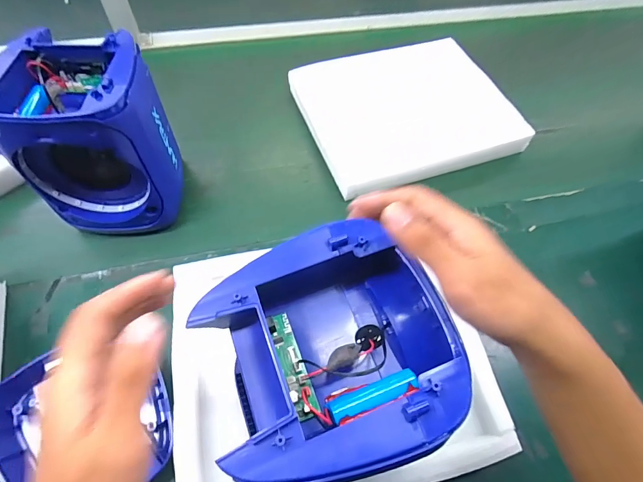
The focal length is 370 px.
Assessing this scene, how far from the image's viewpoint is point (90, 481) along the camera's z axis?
0.598 feet

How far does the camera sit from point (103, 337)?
22.1 centimetres

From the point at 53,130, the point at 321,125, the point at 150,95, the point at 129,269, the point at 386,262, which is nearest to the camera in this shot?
the point at 386,262

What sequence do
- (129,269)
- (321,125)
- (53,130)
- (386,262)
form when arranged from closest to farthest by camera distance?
(386,262)
(53,130)
(129,269)
(321,125)

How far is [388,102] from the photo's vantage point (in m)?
0.703

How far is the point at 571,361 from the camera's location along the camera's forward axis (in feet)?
0.796

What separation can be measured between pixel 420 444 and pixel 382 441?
0.023 metres

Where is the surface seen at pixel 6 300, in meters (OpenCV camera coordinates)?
(-0.414, 0.077, 0.486)

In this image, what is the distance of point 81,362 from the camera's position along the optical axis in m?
0.208

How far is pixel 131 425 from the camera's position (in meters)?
0.196

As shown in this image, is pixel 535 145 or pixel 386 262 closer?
pixel 386 262

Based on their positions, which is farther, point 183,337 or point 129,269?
point 129,269

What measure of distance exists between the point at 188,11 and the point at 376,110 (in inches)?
23.99

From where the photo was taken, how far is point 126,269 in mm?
518

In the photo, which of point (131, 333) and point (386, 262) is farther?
point (386, 262)

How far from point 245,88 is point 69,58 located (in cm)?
30.2

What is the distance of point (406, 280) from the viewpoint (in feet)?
0.982

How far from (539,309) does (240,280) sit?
0.677 feet

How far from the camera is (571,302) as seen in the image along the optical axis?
62.4 centimetres

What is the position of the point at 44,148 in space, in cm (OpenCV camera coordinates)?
(-33.9, -11.3, 45.4)

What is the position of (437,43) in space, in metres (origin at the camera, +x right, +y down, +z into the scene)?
(0.241, -0.408, 0.760)

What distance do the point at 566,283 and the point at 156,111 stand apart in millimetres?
688

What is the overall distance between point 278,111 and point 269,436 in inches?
24.32
